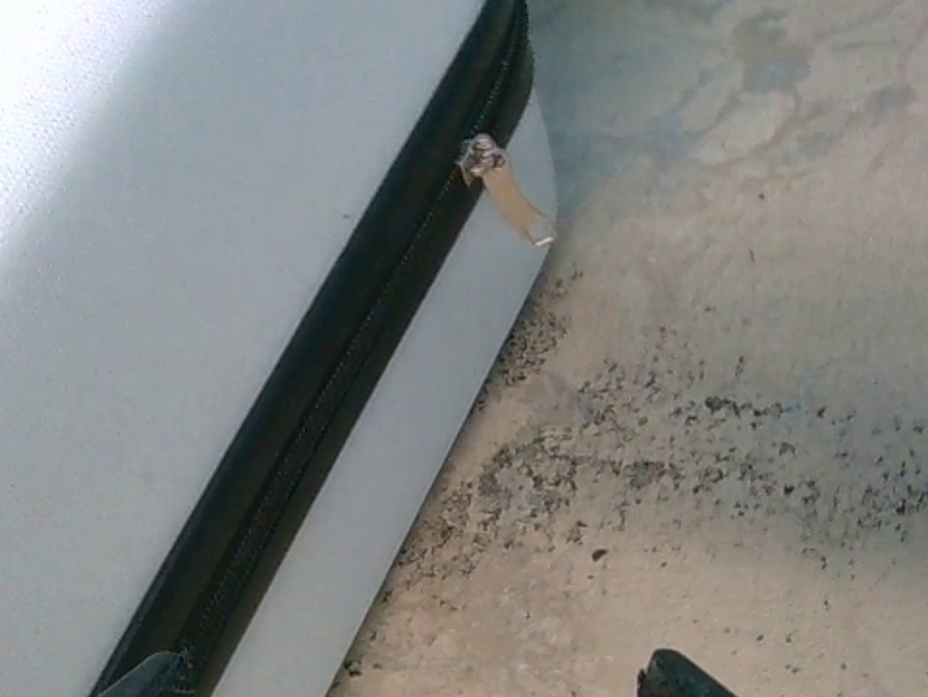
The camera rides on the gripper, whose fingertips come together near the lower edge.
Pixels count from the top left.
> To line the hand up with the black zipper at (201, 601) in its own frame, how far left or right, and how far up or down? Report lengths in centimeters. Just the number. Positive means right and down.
(-5.1, 4.7)
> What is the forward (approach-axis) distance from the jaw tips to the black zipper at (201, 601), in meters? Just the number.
0.072
